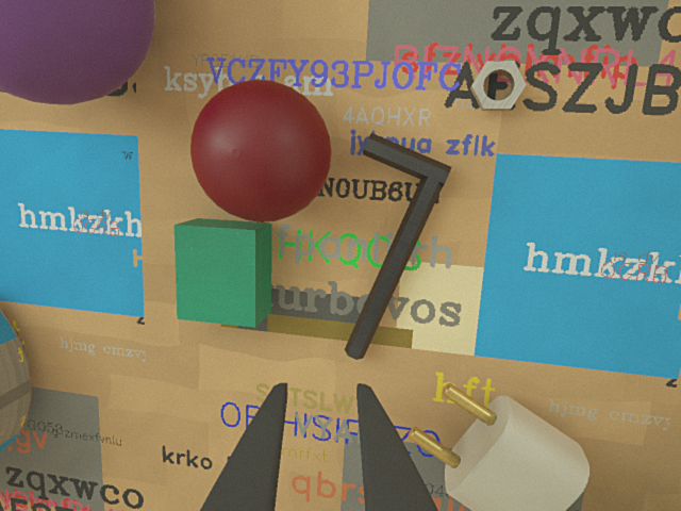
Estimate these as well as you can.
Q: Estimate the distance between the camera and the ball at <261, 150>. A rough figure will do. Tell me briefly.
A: Looks like 125 mm.
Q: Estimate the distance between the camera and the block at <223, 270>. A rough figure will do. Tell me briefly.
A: Looks like 158 mm.
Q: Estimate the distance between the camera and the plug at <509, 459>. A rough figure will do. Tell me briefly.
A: Looks like 146 mm.
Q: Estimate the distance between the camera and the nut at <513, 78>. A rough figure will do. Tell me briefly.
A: Looks like 141 mm.
